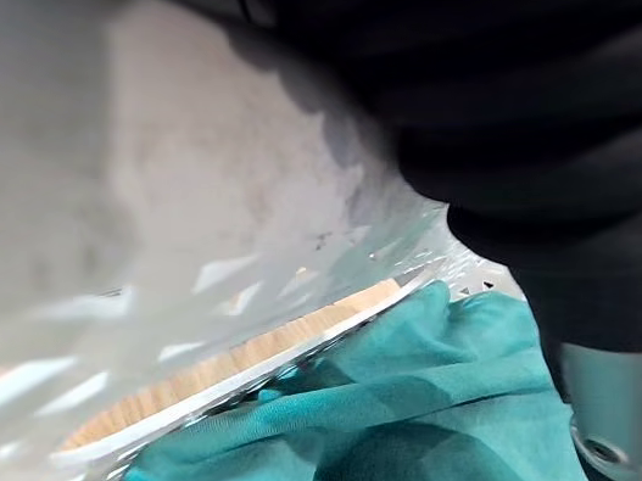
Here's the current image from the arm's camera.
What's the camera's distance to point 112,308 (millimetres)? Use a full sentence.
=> Point 112,308 lies at roughly 58 millimetres from the camera.
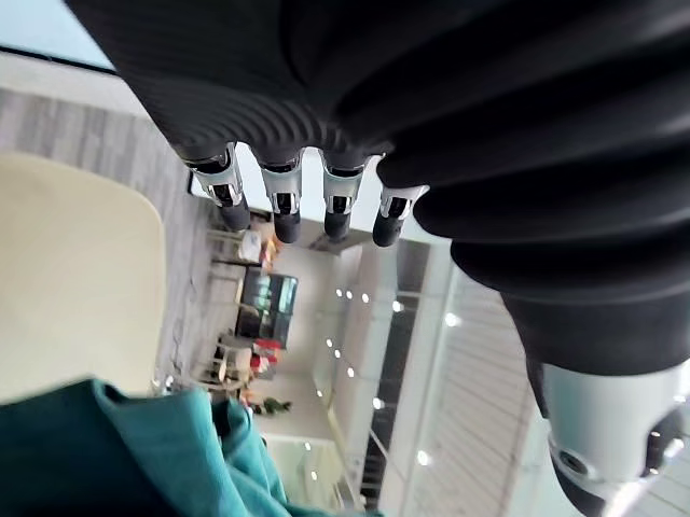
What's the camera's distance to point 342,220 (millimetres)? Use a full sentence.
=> Point 342,220 lies at roughly 189 millimetres from the camera.
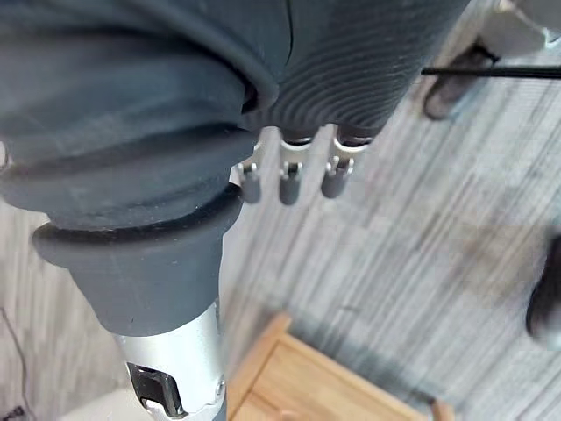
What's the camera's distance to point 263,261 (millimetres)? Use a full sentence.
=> Point 263,261 lies at roughly 753 millimetres from the camera.
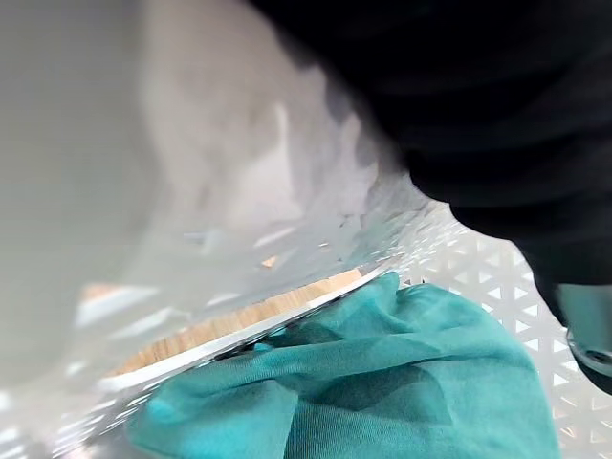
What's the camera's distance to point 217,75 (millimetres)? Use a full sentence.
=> Point 217,75 lies at roughly 35 millimetres from the camera.
